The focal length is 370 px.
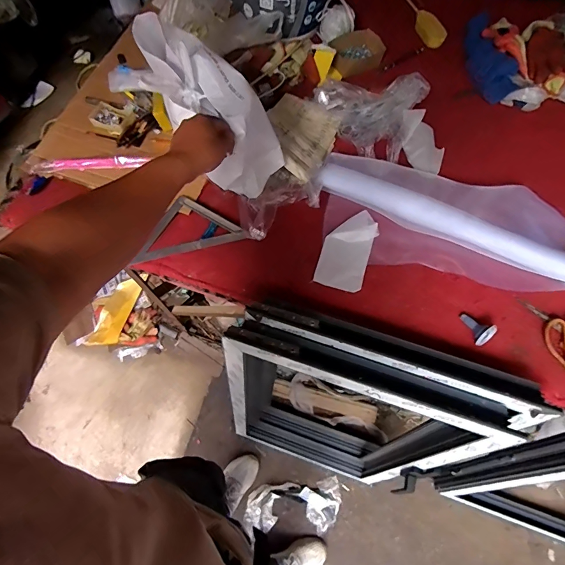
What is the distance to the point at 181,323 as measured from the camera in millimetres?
1557

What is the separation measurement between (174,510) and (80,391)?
1326mm

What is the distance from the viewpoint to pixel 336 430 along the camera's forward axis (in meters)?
1.422

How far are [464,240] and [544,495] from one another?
120.0 cm

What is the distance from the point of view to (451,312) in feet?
2.571

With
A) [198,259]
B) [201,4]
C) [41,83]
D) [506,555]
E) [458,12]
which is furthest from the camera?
[41,83]

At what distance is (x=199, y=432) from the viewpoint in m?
1.448

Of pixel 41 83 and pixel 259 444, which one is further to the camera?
pixel 41 83

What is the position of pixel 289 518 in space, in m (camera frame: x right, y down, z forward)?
(0.026, 0.855, 1.334)

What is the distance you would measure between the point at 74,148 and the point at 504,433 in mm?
1119

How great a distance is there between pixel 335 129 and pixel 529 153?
0.508 m

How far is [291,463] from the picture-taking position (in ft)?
4.579

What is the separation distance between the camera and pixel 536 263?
0.795 meters

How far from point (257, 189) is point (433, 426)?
70.2 cm

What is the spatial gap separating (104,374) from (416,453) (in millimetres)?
1242

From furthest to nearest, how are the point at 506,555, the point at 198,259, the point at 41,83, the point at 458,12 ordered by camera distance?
the point at 41,83 > the point at 506,555 > the point at 458,12 > the point at 198,259

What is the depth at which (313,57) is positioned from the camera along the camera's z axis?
995 mm

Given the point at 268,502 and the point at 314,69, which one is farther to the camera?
the point at 268,502

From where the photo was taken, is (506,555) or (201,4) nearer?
(201,4)

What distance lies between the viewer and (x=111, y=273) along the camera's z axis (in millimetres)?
432

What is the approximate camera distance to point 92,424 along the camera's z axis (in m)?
1.455

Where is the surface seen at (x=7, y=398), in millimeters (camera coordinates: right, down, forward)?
(-212, 90, 281)

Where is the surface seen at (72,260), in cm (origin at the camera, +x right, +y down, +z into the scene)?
(-21.9, -2.3, 37.8)
